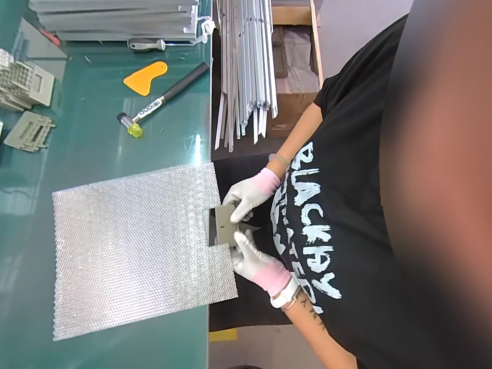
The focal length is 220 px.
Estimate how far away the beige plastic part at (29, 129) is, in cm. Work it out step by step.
Edges: (37, 114), (22, 150)
Physical span ≈ 8.9 cm
Span in the image = √((37 - 22)² + (150 - 114)²) = 39 px
Depth = focal length · physical span / span in the image = 220 · 8.9 / 39 = 50.2 cm
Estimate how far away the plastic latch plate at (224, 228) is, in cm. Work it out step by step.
Edges: (228, 205), (229, 246)
Physical span ≈ 8.7 cm
Span in the image = √((229 - 228)² + (246 - 205)²) = 41 px
Depth = focal length · physical span / span in the image = 220 · 8.7 / 41 = 46.7 cm
